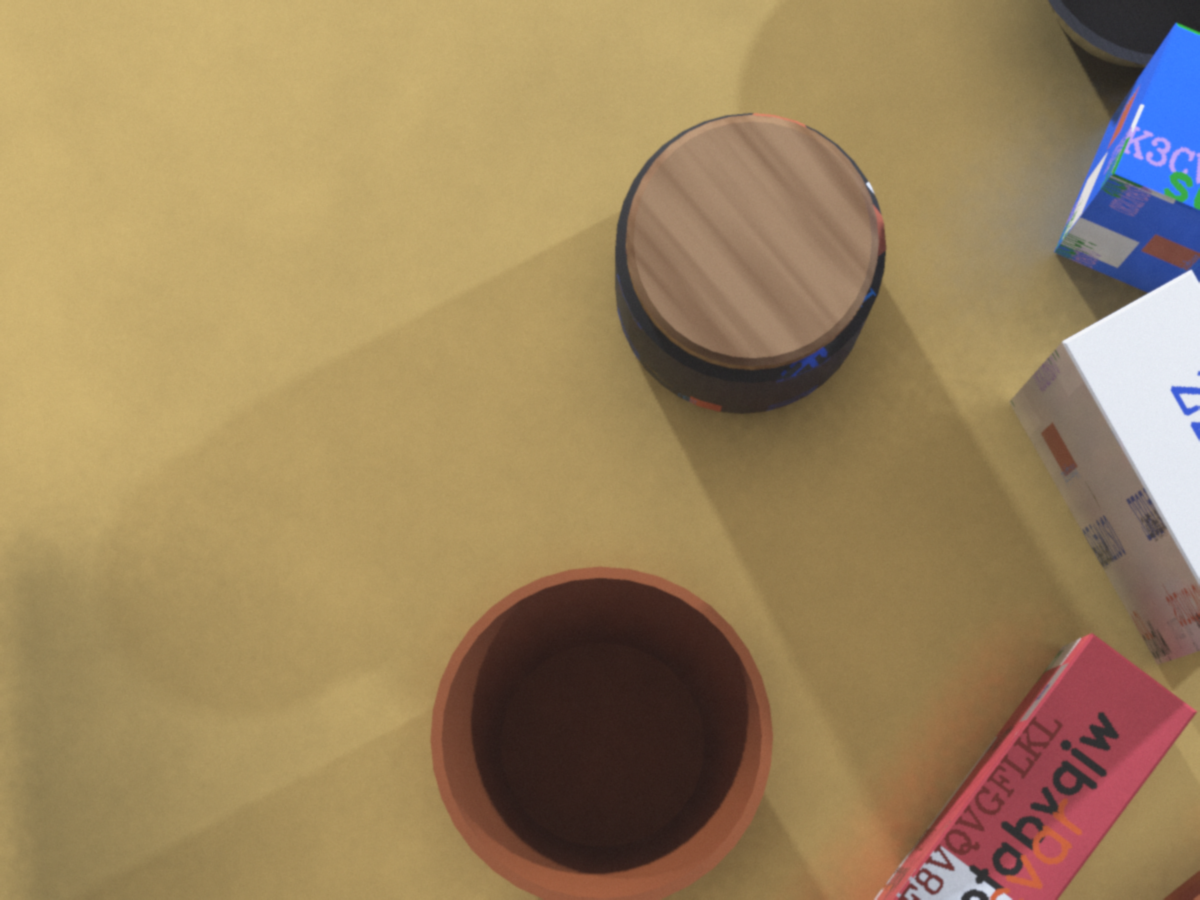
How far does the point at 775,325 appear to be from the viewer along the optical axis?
1.457m

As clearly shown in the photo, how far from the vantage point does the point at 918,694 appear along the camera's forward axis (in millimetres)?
1581

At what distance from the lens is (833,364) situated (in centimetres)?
152.3

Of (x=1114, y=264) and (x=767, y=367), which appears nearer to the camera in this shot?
(x=767, y=367)

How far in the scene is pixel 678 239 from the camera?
145.9cm

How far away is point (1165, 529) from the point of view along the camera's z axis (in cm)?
140.0

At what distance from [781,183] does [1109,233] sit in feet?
0.339

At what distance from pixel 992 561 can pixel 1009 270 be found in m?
0.084

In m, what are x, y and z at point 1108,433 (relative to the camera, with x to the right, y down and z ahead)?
(0.130, -0.004, 1.407)

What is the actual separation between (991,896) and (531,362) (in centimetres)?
22.0

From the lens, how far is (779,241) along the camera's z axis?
145.8 cm

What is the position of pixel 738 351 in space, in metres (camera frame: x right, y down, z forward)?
(0.037, -0.026, 1.456)

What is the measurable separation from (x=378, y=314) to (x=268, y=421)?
4.4 cm

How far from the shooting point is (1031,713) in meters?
1.486

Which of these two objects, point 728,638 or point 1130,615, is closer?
point 728,638

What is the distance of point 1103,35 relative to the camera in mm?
1591
